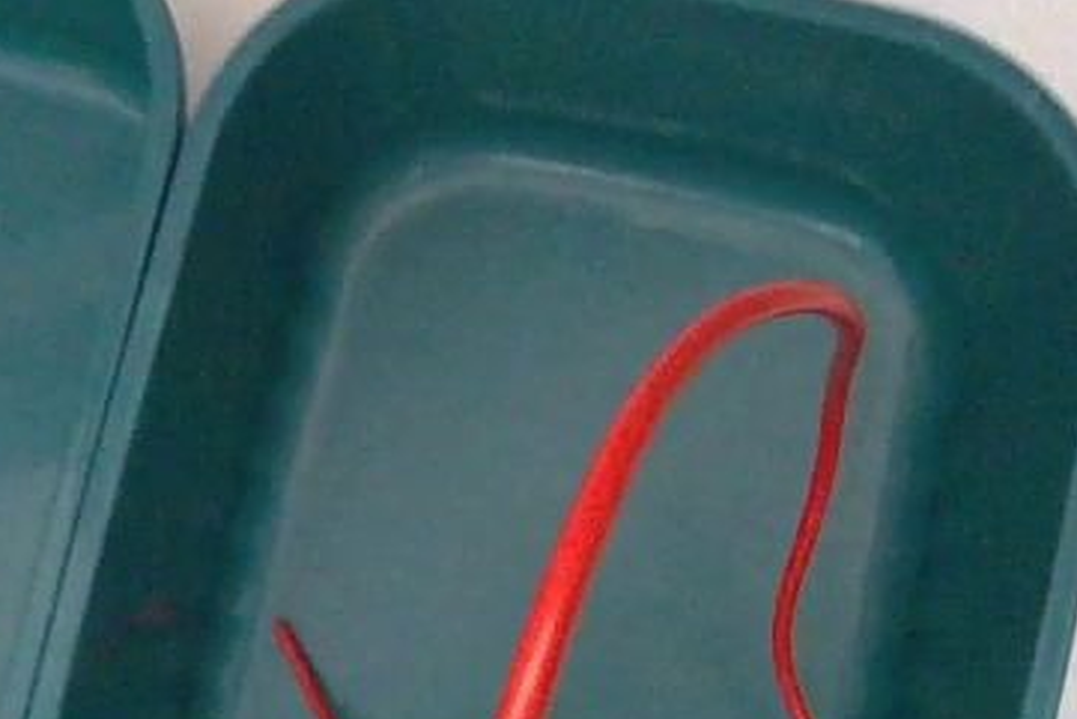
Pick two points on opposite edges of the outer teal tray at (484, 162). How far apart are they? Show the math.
True span ≈ 16.3 cm
Edges: (94, 480), (1057, 686)
Apparent span = √((1057 - 94)² + (686 - 480)²) = 985 px
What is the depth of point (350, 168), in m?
0.252
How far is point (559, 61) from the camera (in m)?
0.228
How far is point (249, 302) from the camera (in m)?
0.237
